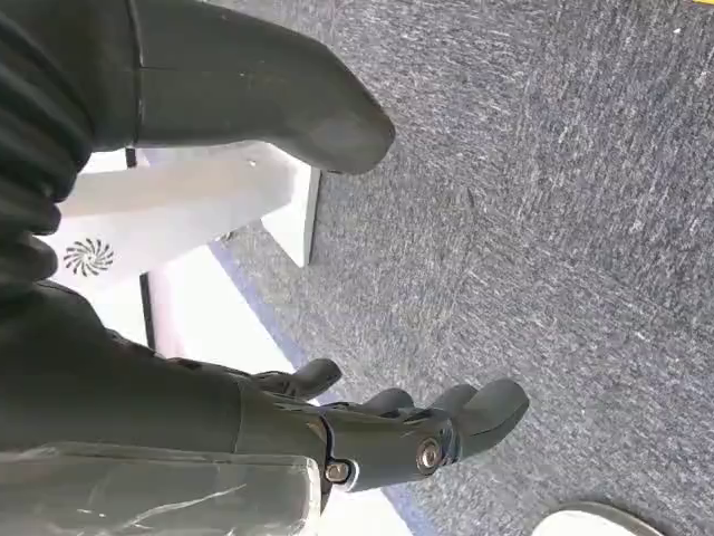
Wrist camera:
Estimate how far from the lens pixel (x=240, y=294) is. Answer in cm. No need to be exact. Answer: 157 centimeters
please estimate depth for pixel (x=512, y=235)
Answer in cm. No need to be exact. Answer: 67 centimeters
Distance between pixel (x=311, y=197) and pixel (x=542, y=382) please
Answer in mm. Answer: 639 millimeters
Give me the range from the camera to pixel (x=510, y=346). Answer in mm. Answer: 723 millimeters
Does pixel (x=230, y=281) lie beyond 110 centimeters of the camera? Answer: yes
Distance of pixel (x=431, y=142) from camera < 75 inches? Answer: yes
